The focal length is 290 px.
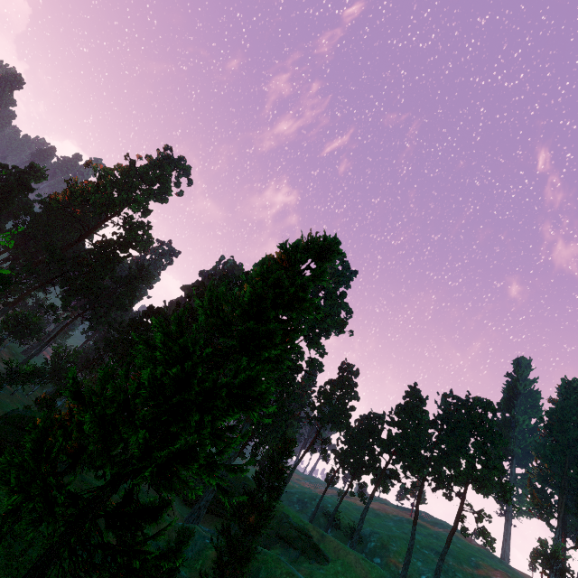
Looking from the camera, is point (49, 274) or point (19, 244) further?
point (19, 244)

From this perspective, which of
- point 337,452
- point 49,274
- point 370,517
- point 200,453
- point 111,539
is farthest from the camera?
point 370,517

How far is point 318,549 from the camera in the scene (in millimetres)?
40031

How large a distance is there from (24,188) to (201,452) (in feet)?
252

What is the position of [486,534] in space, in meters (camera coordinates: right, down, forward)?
(33.31, 41.39, 48.78)

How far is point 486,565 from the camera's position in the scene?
5984 centimetres

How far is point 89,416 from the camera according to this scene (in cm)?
891

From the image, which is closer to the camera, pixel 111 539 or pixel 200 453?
pixel 200 453

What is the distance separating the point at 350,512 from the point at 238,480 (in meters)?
34.9

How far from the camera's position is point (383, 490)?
52625mm

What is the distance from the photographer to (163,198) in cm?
6819

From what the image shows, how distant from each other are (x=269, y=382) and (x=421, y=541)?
250 feet

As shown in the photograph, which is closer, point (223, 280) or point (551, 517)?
point (223, 280)

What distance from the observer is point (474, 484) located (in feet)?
161

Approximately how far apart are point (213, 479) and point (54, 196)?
68484 millimetres

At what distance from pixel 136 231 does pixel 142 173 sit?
1586cm

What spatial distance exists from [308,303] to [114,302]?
187 feet

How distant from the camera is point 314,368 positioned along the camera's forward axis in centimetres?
5666

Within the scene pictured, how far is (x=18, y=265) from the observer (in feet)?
229

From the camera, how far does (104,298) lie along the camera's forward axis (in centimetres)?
5912

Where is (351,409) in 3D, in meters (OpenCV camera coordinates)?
(12.96, 24.90, 59.69)

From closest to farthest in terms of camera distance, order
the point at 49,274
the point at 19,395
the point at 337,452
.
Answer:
the point at 19,395, the point at 49,274, the point at 337,452

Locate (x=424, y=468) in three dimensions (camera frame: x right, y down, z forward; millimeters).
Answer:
(24425, 32431, 52281)
